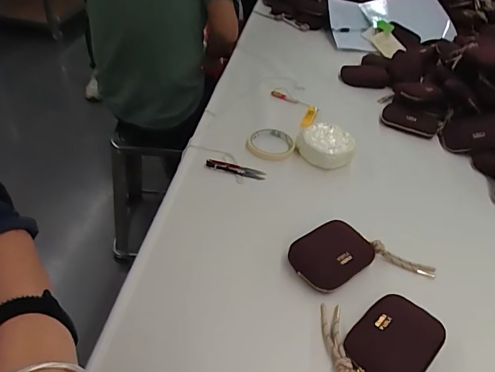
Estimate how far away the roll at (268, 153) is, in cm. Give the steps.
Edge pixels: (245, 144), (295, 144)
Real span ≈ 9.5 cm
Apparent span = 295 - 245 = 50 px
Focal length ≈ 390 px
Distance from the camera = focal length · real span / apparent span = 390 · 9.5 / 50 = 74.1 cm
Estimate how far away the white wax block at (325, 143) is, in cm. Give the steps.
Edge pixels: (296, 146), (355, 146)
Real span ≈ 11.1 cm
Apparent span = 355 - 296 = 59 px
Distance from the camera = focal length · real span / apparent span = 390 · 11.1 / 59 = 73.4 cm
